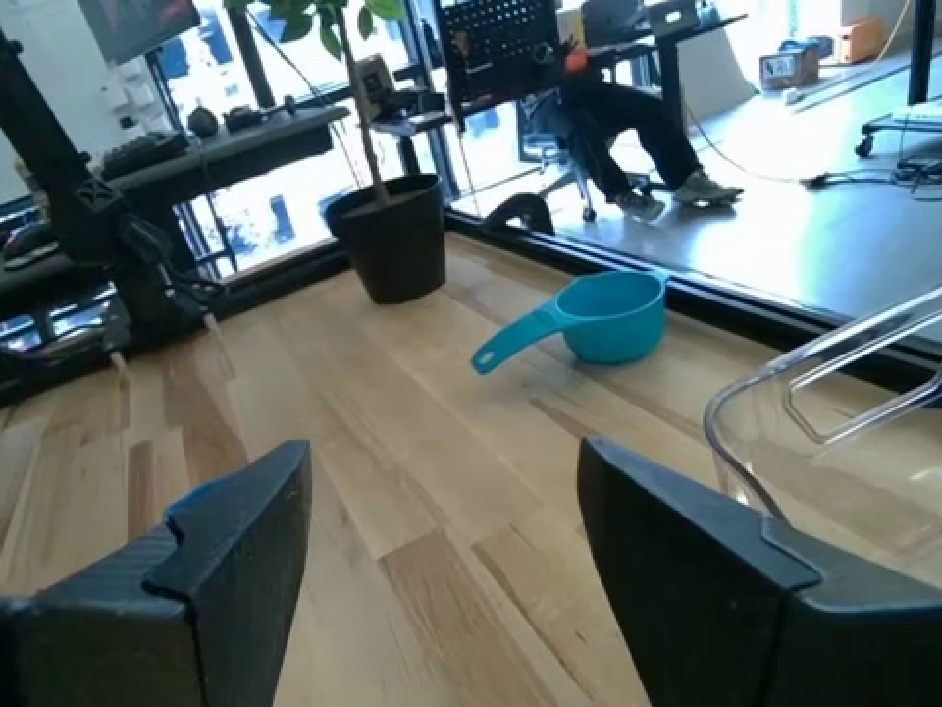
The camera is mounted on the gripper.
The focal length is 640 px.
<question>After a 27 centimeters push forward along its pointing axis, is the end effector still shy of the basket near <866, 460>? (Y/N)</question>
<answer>N</answer>
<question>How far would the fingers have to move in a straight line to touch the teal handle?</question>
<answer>roughly 32.4 centimeters</answer>
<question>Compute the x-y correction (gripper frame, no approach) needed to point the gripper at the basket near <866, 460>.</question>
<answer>Move 21.1 centimeters to the right and 9.3 centimeters down.</answer>
